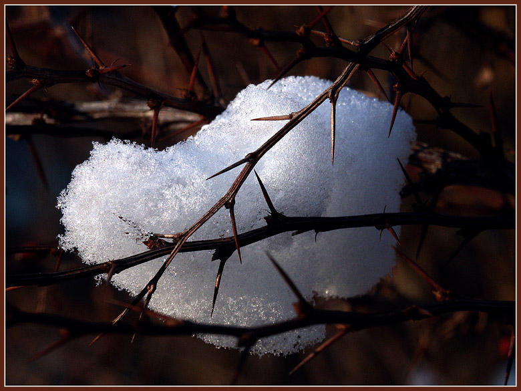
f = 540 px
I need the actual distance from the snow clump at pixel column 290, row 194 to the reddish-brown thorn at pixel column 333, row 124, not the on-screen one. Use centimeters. ~2.2 cm
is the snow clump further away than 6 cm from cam yes
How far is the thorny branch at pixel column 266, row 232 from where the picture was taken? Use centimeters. ~11.2 cm
